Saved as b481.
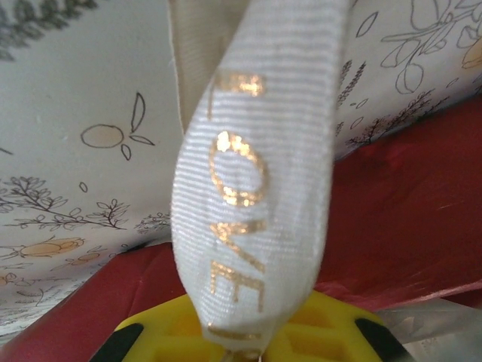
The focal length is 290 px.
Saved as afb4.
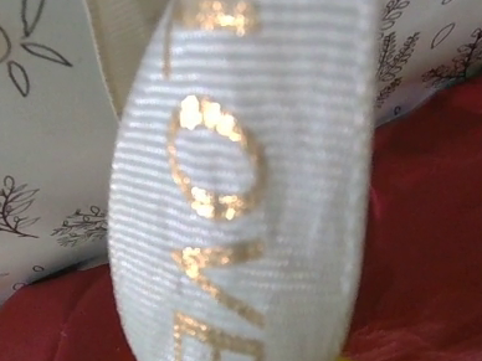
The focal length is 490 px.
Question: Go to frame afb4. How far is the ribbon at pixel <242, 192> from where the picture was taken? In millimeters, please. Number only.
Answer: 50

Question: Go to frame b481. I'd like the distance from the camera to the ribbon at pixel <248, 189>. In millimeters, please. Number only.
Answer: 51

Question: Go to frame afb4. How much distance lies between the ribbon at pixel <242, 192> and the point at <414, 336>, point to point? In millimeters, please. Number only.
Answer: 61

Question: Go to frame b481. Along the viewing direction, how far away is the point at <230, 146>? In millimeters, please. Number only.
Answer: 50

